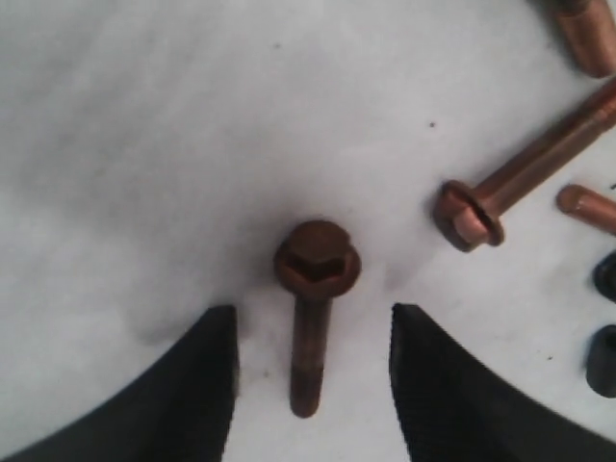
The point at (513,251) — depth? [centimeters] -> 15.7 centimeters
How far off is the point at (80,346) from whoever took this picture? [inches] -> 4.4 inches
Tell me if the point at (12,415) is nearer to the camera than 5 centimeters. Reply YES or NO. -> NO
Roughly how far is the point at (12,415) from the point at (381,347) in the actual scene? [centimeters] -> 10.5 centimeters
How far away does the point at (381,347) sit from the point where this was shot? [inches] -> 6.3 inches
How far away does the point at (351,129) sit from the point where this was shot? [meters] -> 0.108 meters
